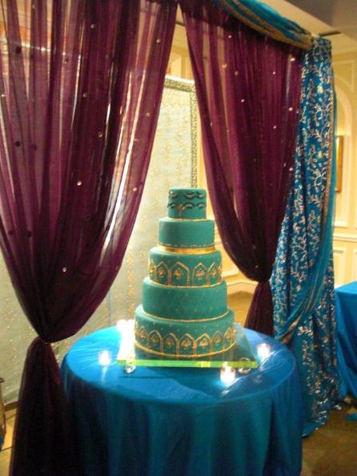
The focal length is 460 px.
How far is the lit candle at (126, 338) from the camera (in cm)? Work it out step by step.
Edges: (125, 319), (126, 362)
True size ≈ 18.1 cm
Size in pixels = sqrt((126 - 125)^2 + (362 - 319)^2) = 43 px
Depth = focal length * true size / size in pixels = 460 * 18.1 / 43 = 193.6 cm
